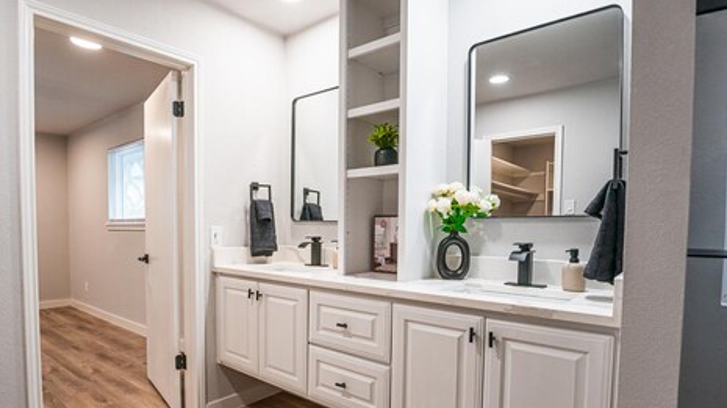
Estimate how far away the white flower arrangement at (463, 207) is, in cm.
192.6
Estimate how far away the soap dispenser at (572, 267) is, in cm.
165.7
